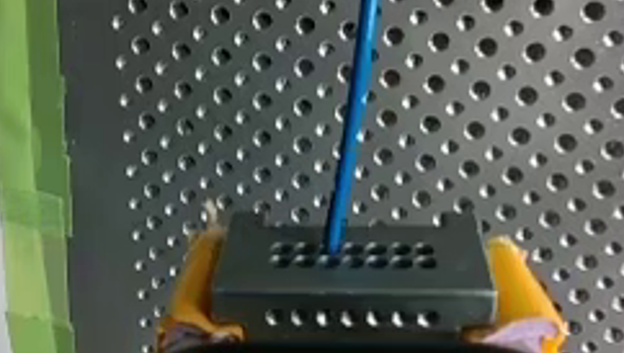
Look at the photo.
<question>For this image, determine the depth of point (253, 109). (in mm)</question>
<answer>371 millimeters</answer>
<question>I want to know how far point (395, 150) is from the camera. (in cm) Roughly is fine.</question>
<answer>36 centimeters</answer>
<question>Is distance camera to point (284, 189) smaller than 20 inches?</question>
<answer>yes</answer>
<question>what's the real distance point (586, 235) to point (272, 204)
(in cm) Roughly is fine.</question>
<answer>15 centimeters</answer>
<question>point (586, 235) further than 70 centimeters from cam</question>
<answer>no</answer>
